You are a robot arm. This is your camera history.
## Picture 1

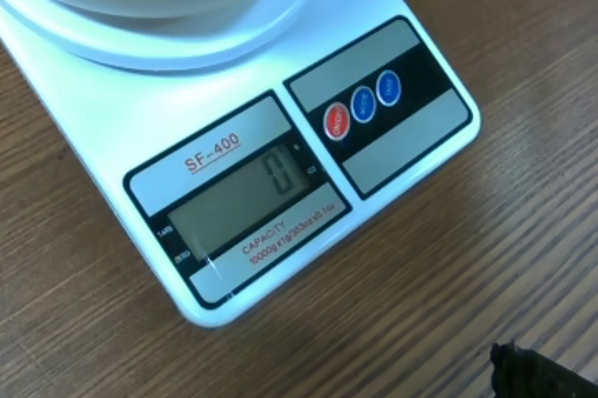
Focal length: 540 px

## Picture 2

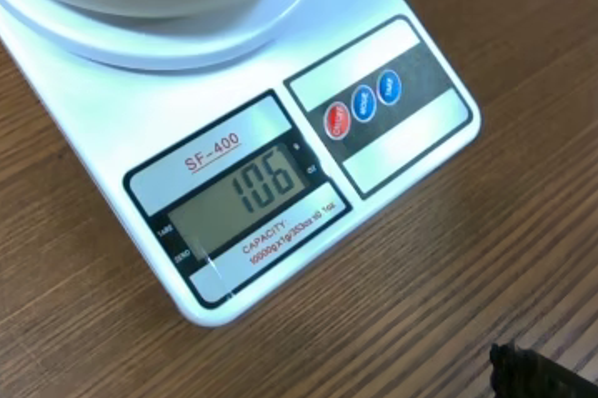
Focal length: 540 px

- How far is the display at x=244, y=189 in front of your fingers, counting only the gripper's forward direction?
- 10.5 centimeters
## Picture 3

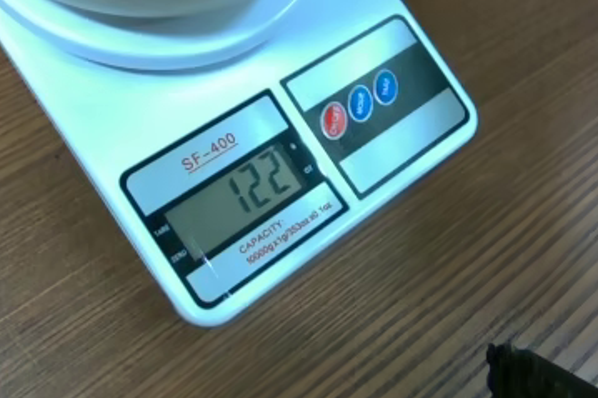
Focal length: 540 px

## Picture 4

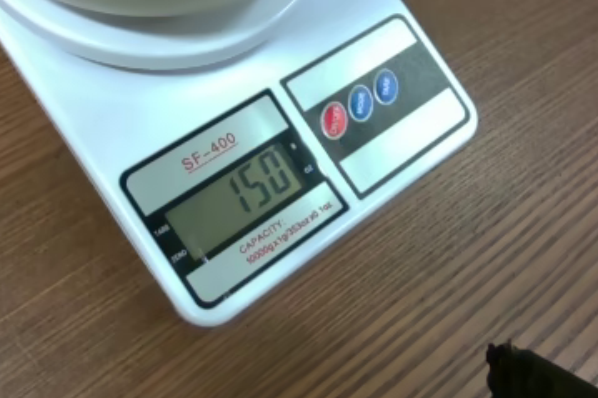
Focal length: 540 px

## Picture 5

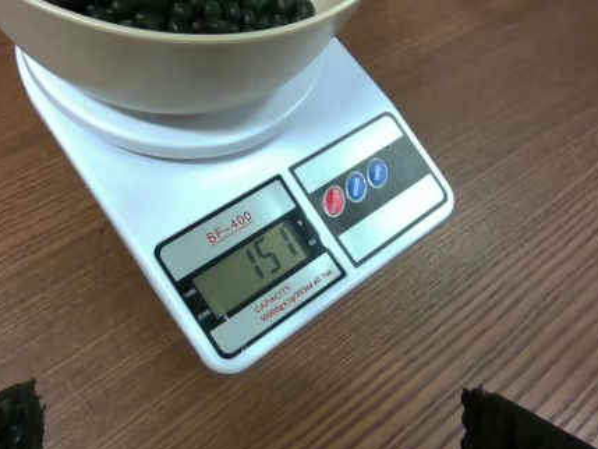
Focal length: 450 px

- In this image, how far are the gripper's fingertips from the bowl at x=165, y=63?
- 10.0 centimeters
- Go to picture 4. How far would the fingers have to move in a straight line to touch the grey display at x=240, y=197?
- 10.5 centimeters
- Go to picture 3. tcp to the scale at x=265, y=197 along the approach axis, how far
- 10.6 centimeters
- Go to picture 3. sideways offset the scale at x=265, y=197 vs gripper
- right: 0.6 centimeters
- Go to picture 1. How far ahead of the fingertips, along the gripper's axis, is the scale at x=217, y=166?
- 10.8 centimeters
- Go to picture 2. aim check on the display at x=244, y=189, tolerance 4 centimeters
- yes
